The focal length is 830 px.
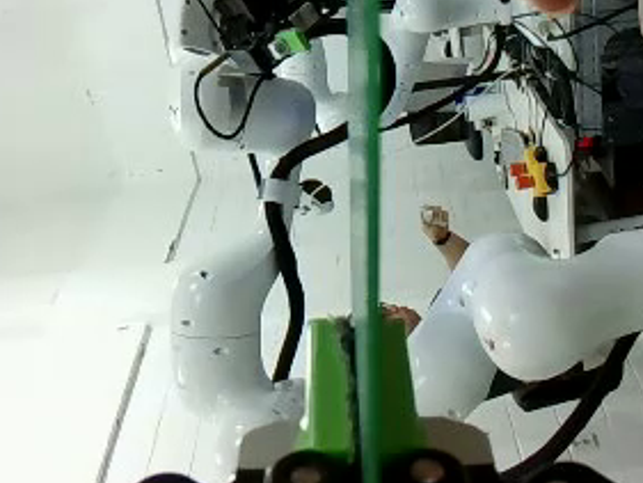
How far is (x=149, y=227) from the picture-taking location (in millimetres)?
4954

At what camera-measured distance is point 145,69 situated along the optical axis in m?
4.89

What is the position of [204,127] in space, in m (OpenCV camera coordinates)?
(-0.123, -0.119, 0.853)

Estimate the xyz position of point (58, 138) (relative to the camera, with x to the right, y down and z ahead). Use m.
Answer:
(-1.691, -0.634, 5.070)

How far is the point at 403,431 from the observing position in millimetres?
117

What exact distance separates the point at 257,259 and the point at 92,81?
425.9 cm

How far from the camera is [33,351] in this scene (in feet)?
13.09

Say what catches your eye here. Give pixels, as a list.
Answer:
- PCB (367,33)

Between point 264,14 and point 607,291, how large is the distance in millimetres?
453

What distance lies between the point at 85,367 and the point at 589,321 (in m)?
3.44

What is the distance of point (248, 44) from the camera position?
2.646 feet

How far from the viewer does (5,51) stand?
4.68 meters

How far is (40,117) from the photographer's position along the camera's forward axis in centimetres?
496.4

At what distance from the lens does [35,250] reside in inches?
187.96
